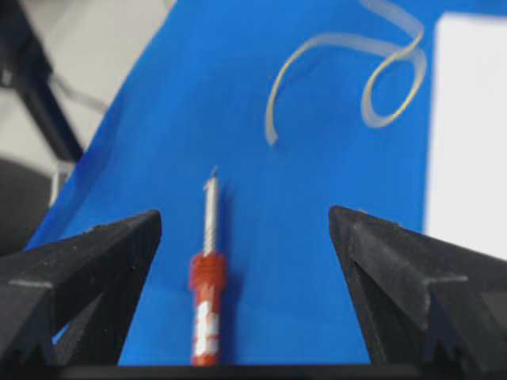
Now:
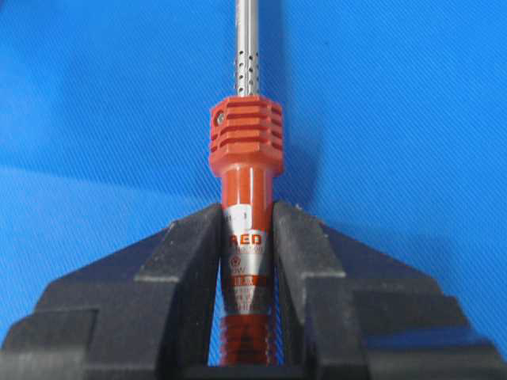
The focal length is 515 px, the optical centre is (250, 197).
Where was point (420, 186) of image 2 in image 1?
[289, 304]
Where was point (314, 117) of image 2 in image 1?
[244, 267]
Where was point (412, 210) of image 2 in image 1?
[283, 315]
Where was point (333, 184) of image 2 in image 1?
[248, 300]
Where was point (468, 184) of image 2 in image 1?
[311, 305]
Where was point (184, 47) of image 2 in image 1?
[185, 226]
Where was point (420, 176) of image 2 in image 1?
[290, 300]
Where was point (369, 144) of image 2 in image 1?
[268, 282]
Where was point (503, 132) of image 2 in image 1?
[331, 282]
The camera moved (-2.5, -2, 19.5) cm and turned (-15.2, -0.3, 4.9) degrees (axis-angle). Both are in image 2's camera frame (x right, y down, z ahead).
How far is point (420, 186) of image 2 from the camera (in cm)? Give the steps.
In image 1: (289, 304)
Lens distortion: small
Corrected for the turn = (289, 304) rotated by (15.2, 0.3, -4.9) degrees = (294, 162)
Shift in x = 294 - 420 = -126 px
Pixels from centre = 294 - 250 = 44 px
Depth = (focal length * move right - pixels from centre * move ahead) / shift = (515 * (-2.5) - 44 * 19.5) / (-126) = (-1287.5 - 858) / (-126) = -2145.5 / (-126) = 17.0 cm
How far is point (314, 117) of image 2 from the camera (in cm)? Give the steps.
In image 1: (244, 267)
Lens distortion: small
Corrected for the turn = (244, 267) rotated by (15.2, 0.3, -4.9) degrees = (247, 130)
Shift in x = 247 - 314 = -67 px
Pixels from centre = 247 - 250 = -3 px
Depth = (focal length * move right - pixels from centre * move ahead) / shift = (515 * (-2.5) - (-3) * 19.5) / (-67) = (-1287.5 - (-58.5)) / (-67) = -1229 / (-67) = 18.3 cm
